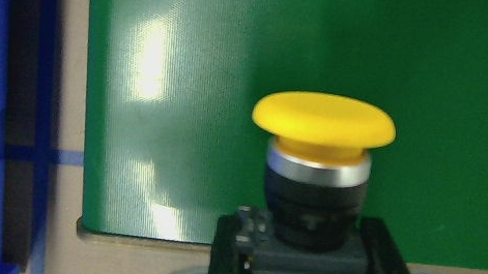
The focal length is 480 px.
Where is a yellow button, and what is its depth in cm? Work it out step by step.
Location: (322, 127)
Edges: (253, 117), (393, 138)
Apparent span = sqrt((393 - 253)^2 + (138 - 117)^2) = 142 px
Real span ≈ 4.5 cm
Depth = focal length * real span / apparent span = 480 * 4.5 / 142 = 15.2 cm
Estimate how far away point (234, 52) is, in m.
0.232
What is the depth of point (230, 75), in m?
0.234
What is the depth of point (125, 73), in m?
0.233
